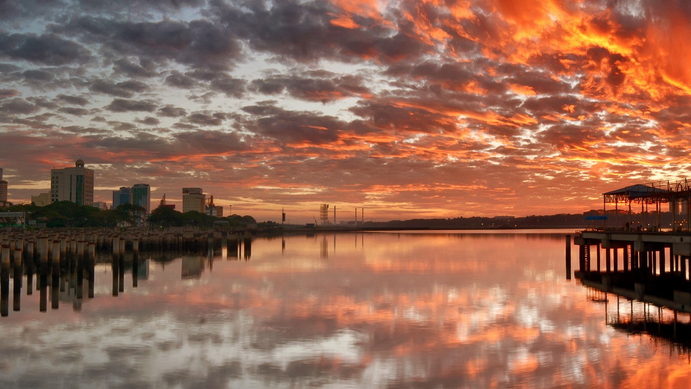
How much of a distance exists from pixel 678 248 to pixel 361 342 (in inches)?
1067

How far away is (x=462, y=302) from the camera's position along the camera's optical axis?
35.2 metres

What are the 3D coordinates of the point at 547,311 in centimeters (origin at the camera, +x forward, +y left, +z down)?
(3134, -1029, 592)

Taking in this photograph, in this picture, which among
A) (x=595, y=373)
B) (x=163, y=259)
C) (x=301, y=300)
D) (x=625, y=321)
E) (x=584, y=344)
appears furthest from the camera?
(x=163, y=259)

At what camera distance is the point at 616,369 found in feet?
61.9

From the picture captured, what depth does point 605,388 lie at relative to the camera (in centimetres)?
1669

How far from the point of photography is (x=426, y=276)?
52.4 m

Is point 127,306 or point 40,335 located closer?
point 40,335

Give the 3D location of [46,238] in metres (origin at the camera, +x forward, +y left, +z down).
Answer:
(61.07, 28.56, 4.22)

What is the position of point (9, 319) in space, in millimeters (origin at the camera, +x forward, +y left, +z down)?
(27008, 14129, 5280)

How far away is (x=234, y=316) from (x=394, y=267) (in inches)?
1356

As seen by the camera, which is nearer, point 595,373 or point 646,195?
point 595,373

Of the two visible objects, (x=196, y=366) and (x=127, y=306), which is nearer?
(x=196, y=366)

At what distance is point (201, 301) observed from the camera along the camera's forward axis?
1384 inches

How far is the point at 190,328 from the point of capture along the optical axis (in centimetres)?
2613

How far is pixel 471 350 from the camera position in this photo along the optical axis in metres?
21.8

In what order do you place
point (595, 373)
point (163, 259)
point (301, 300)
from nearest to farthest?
point (595, 373) → point (301, 300) → point (163, 259)

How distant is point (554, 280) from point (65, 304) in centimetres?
3432

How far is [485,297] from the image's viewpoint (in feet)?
123

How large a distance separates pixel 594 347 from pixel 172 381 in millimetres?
14548

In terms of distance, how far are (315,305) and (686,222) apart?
32398 millimetres

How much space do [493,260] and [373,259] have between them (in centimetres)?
1453

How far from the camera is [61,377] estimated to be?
17568 millimetres
